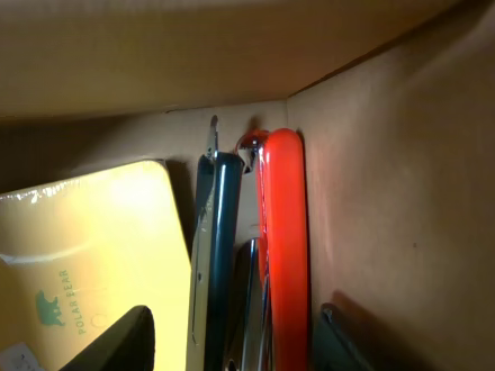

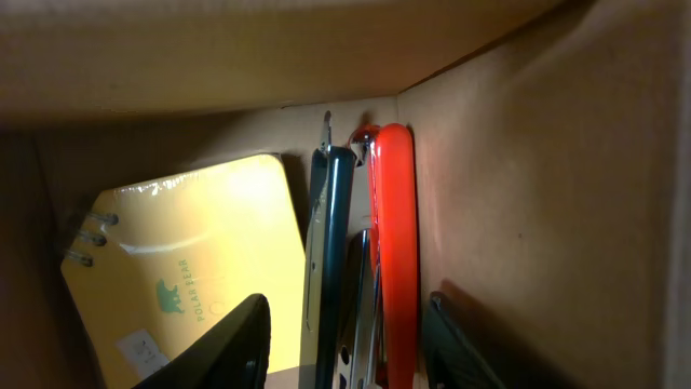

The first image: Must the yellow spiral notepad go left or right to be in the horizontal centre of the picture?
right
